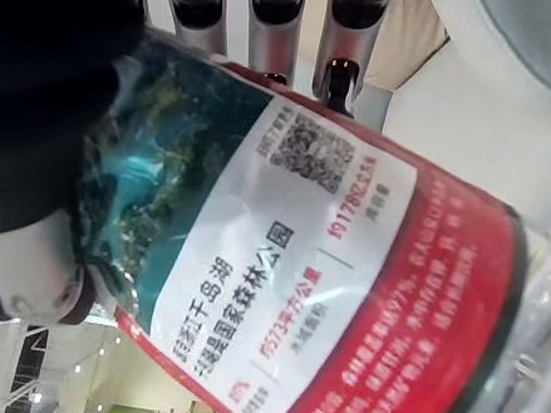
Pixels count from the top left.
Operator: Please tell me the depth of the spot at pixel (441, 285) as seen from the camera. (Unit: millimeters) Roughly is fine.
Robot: 69 mm
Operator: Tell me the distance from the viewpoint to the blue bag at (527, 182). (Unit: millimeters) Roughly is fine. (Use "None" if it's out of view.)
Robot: None
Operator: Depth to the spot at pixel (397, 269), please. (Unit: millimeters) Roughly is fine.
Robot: 68 mm
